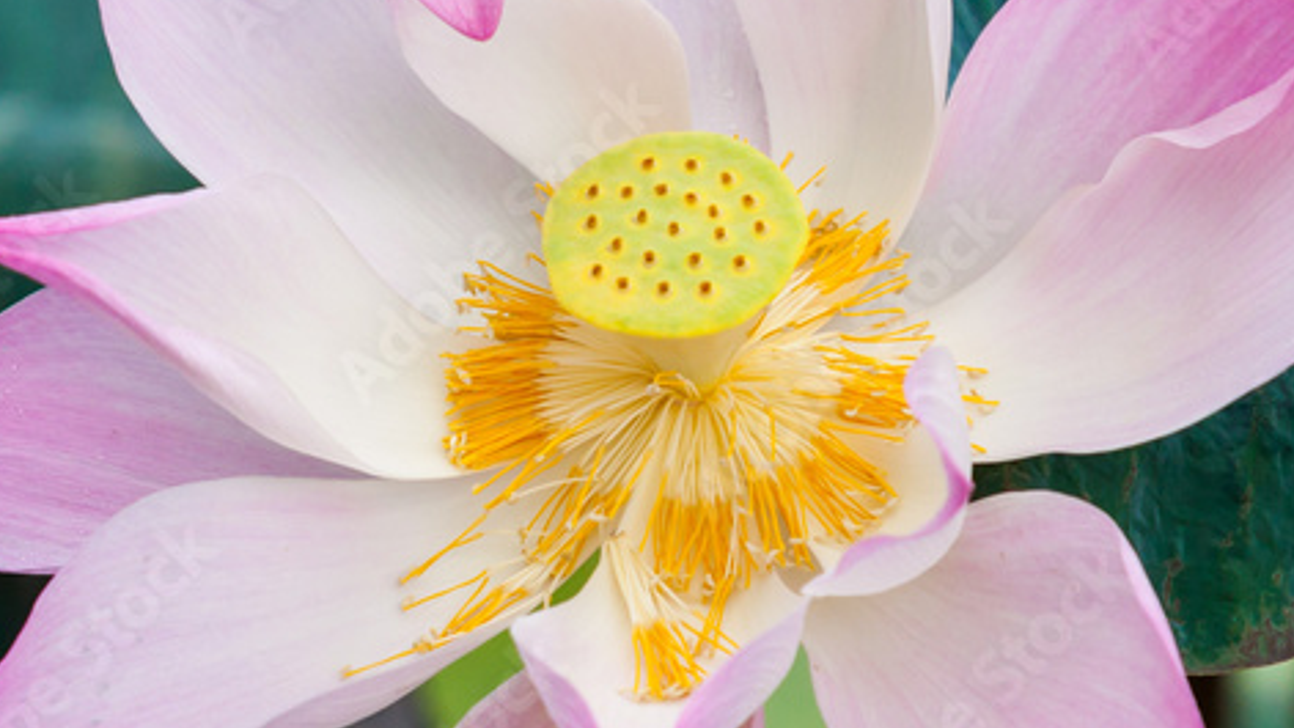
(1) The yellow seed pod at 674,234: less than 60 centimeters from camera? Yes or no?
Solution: yes
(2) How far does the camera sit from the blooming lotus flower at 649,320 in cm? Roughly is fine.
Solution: Around 41 centimeters.
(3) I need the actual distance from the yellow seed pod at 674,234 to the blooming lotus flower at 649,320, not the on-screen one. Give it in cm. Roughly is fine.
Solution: Around 1 centimeter.
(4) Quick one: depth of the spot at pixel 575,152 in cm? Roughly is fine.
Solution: 43 centimeters or so.
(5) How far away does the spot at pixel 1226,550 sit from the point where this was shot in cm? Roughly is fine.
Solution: The spot at pixel 1226,550 sits about 43 centimeters away.
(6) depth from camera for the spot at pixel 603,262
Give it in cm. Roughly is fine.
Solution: I'd say 41 centimeters.
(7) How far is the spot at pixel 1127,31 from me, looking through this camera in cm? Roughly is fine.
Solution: Approximately 40 centimeters.
